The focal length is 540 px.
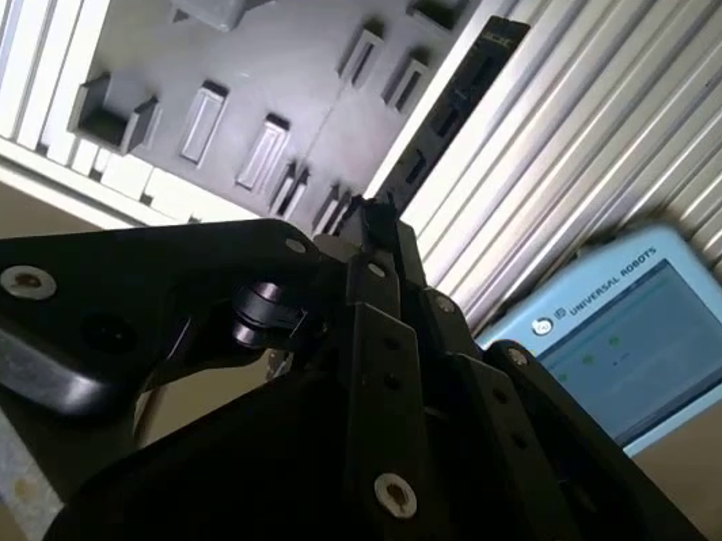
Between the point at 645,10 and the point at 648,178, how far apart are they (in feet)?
0.407

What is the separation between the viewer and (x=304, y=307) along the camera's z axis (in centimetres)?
10.9

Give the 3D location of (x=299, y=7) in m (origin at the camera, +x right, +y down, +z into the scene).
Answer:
(-0.040, -0.169, 0.341)

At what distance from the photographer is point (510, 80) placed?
14.74 inches

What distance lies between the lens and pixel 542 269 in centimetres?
45.3

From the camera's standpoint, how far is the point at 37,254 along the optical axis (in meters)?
0.076

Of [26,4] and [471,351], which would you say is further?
[26,4]

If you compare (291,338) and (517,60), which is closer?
(291,338)

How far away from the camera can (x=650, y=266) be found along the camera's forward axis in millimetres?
415

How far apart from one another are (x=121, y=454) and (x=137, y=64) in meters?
0.351

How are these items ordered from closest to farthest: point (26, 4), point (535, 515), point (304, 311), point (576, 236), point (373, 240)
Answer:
point (535, 515) → point (304, 311) → point (373, 240) → point (26, 4) → point (576, 236)

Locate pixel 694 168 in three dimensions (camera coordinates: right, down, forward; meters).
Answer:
(0.260, -0.080, 0.415)

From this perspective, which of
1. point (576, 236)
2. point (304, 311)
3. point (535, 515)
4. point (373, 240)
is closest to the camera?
point (535, 515)

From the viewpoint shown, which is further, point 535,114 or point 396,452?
point 535,114

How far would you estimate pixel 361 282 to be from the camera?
11.1 cm

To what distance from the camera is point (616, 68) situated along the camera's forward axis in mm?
371

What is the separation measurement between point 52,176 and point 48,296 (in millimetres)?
390

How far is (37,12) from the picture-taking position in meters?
0.343

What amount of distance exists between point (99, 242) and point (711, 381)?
54.7 centimetres

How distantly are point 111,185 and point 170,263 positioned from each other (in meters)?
0.358

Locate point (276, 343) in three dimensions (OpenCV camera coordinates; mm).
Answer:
(-17, 15, 109)

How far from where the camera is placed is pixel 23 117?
37.7cm

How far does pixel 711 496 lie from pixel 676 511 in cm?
236.3
